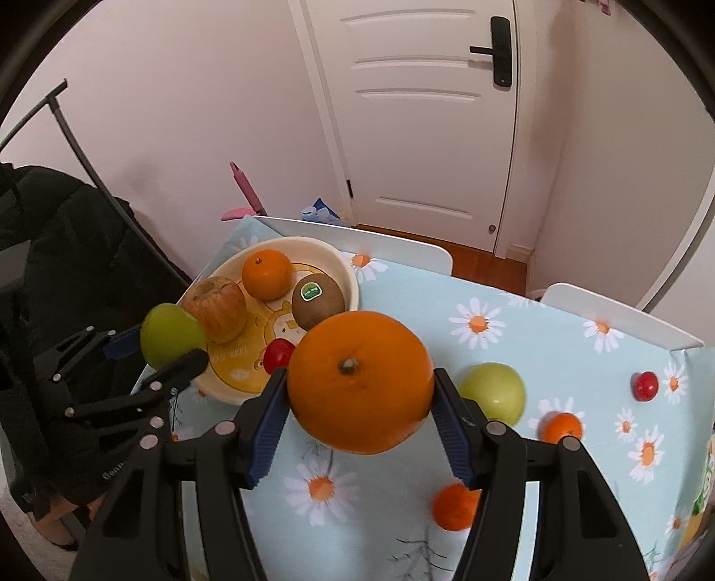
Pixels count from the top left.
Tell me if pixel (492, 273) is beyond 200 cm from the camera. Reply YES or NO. NO.
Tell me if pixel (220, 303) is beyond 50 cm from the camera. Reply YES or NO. NO.
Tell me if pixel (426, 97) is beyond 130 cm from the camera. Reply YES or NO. NO.
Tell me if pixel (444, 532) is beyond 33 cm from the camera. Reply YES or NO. NO.
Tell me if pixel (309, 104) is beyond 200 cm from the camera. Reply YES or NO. NO.
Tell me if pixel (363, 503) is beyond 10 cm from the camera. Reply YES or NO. YES.
